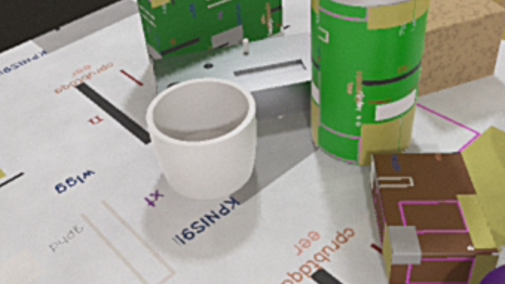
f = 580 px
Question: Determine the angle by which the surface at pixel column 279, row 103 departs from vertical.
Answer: 0°

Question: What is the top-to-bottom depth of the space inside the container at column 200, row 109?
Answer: 0.040 meters

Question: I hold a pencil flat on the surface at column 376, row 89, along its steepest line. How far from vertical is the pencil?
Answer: 0°

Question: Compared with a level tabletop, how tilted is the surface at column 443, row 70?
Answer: 90°

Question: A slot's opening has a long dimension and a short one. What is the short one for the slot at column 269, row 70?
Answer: 0.015 meters

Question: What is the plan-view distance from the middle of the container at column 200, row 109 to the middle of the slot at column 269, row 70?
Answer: 0.083 meters

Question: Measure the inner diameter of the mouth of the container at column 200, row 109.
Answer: 0.061 meters

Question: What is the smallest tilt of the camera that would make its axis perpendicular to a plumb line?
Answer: 41°

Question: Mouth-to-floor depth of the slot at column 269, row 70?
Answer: 0.003 meters

